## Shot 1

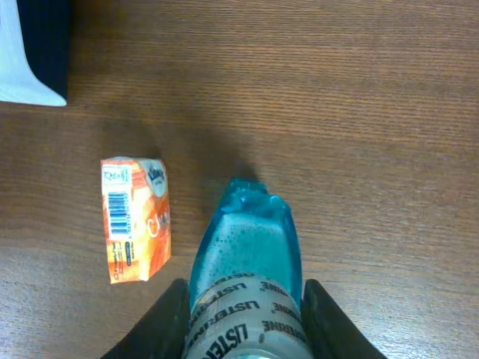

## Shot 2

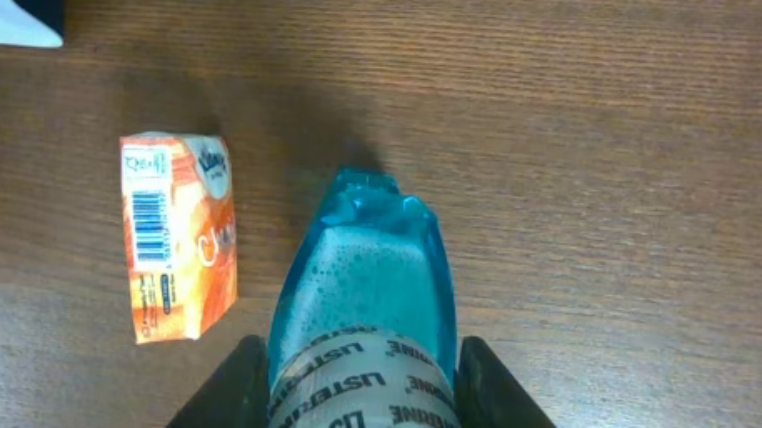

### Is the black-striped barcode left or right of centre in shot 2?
left

